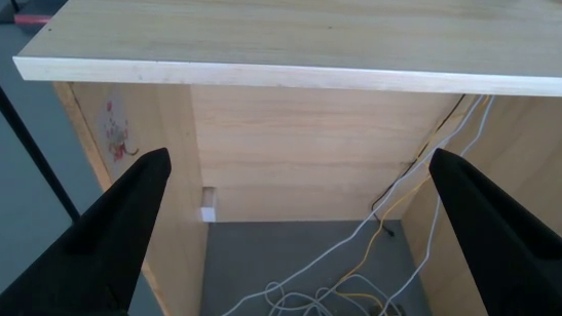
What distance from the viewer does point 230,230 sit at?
1210 mm

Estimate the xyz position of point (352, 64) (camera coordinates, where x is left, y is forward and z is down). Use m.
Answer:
(-0.051, 0.247, -0.066)

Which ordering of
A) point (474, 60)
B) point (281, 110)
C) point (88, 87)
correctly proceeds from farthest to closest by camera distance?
point (281, 110) > point (88, 87) > point (474, 60)

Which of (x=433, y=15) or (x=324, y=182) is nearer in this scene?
(x=433, y=15)

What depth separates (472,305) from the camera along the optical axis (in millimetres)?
911

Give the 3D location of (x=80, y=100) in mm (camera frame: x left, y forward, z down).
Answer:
(165, 286, -48)

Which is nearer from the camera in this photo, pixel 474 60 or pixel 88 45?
pixel 88 45

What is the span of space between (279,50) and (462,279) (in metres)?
0.952

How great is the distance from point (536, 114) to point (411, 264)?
2.122ft

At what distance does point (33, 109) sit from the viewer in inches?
60.80

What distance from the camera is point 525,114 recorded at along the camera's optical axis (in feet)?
2.485

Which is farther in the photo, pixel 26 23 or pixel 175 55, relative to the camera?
pixel 26 23

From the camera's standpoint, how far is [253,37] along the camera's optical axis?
268 mm

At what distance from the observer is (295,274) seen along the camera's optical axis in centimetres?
112.4

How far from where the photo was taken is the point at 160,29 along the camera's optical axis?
26.8cm

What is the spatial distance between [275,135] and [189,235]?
1.118 ft

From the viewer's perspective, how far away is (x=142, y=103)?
451 mm

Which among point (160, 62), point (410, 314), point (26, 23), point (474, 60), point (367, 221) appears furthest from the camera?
point (26, 23)

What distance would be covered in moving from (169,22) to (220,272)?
96.3 centimetres

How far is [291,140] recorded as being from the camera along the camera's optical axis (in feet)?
3.145

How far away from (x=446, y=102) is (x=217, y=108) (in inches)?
23.16

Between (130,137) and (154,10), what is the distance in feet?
0.549

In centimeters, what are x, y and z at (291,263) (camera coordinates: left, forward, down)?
(-3.5, 114.7, 35.5)
